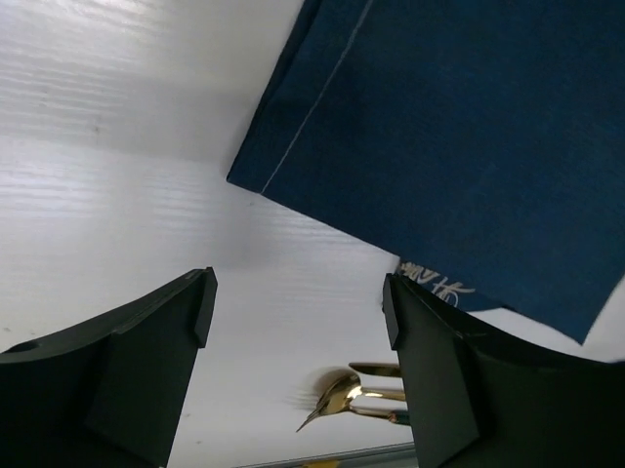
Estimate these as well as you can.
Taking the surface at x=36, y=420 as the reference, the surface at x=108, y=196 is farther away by 0.12 m.
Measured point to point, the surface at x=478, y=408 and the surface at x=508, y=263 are 0.24 m apart.
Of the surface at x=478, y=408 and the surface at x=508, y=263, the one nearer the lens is the surface at x=478, y=408.
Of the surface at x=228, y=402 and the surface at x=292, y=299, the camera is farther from the surface at x=228, y=402.
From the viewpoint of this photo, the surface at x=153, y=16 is 0.15 m away.
